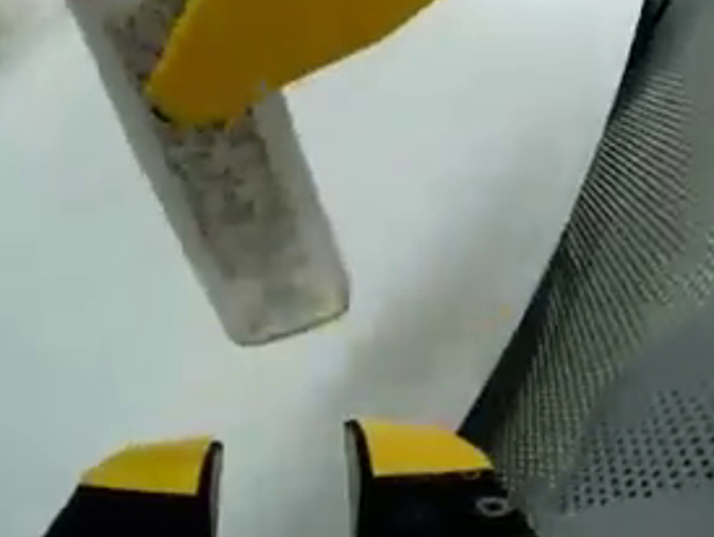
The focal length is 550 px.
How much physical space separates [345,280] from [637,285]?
0.113m

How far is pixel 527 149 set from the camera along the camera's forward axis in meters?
0.205

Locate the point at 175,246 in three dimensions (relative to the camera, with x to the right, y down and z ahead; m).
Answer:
(-0.067, -0.007, 0.197)

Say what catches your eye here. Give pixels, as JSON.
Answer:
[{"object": "clear-capped bottle", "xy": [243, 202]}]

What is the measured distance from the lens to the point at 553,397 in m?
0.165

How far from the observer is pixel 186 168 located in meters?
0.086

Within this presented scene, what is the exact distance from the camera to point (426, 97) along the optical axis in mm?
220

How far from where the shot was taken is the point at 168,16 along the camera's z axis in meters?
0.072

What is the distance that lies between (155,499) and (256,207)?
0.055 m

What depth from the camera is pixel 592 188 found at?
7.84 inches

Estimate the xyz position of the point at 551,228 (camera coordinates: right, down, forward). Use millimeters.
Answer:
(70, -12, 189)

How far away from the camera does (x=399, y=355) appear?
0.174m

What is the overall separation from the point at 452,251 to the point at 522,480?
81 mm

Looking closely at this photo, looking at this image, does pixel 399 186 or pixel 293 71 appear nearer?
pixel 293 71

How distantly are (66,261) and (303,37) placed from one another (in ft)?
0.561

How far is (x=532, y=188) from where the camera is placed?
0.645 feet

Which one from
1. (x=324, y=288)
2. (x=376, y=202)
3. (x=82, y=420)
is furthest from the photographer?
(x=376, y=202)

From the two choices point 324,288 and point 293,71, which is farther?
point 324,288
